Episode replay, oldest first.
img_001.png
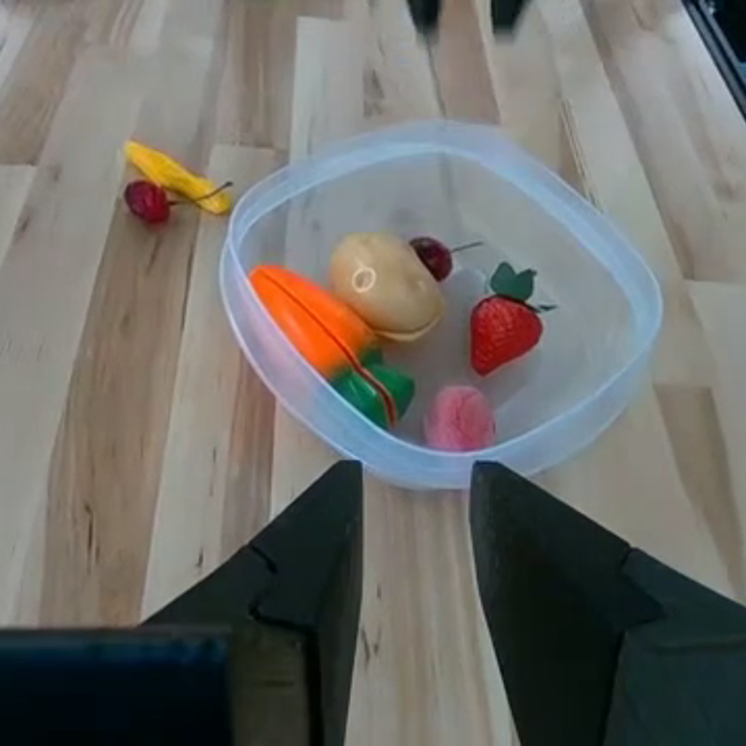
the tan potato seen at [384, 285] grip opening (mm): 39
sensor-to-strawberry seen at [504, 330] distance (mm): 292
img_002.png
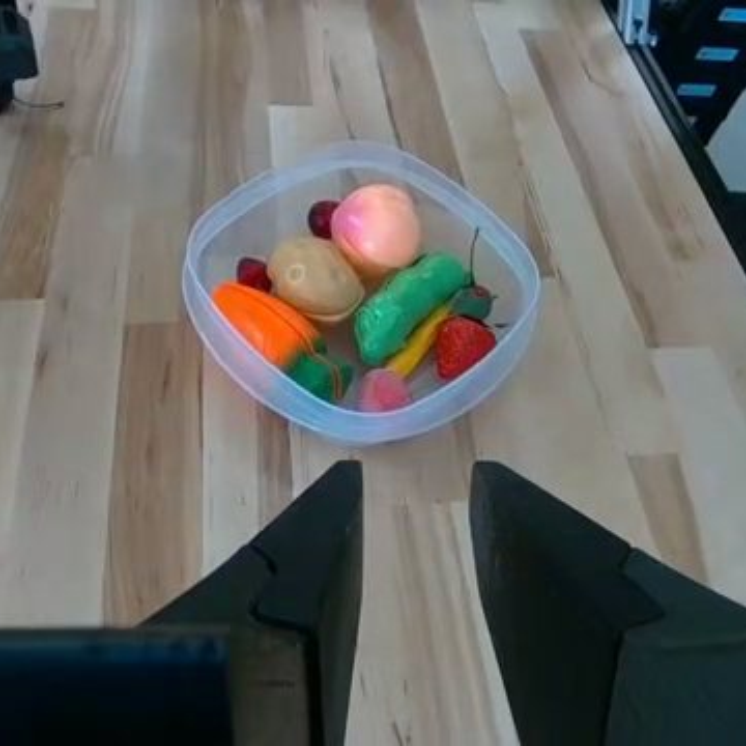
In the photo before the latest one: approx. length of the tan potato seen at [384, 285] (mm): 59
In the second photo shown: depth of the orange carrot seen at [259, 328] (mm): 338
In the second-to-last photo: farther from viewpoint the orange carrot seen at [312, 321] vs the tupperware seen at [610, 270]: tupperware
